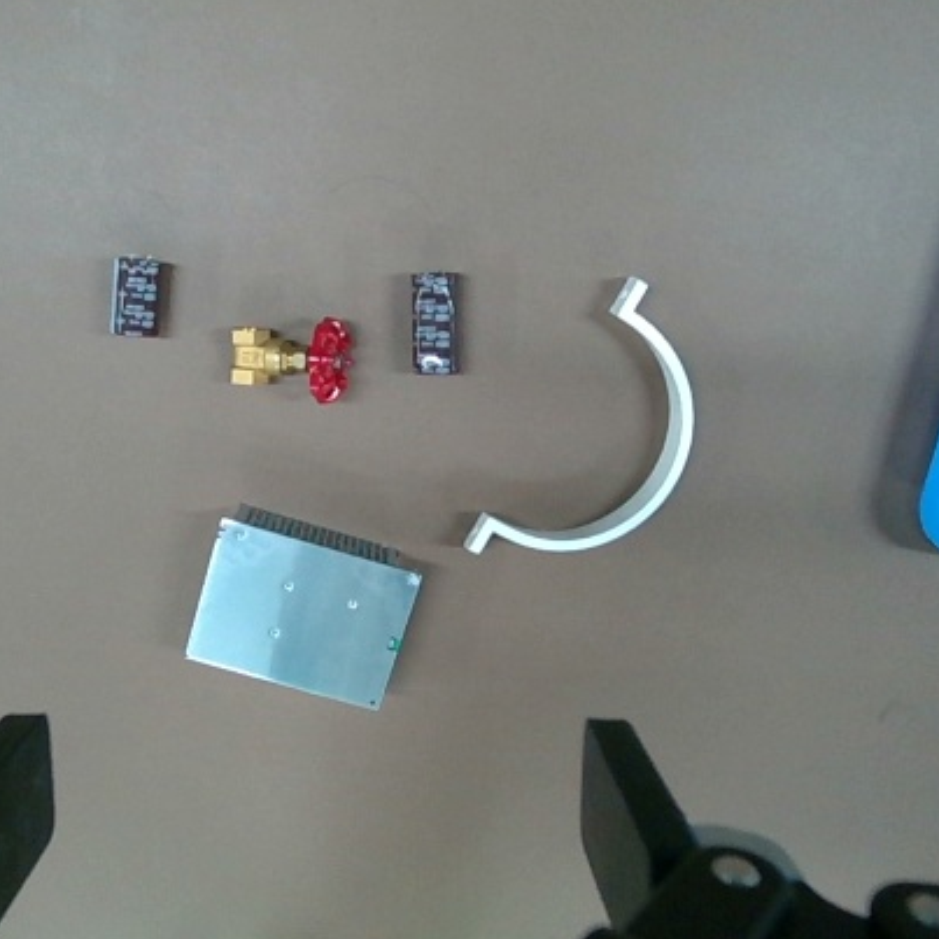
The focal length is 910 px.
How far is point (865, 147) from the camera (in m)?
0.548
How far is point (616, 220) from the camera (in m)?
0.558
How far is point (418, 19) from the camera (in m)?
0.537
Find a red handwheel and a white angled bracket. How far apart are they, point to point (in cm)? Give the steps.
Red handwheel: pixel (332, 336), depth ≈ 53.5 cm
White angled bracket: pixel (641, 504), depth ≈ 57.1 cm
Difference across the image ≈ 21.9 cm
Depth difference = 57.1 - 53.5 = 3.6 cm
Straight-line distance = √(difference across the image² + depth difference²) = √(21.9² + 3.6²) = 22.2 cm
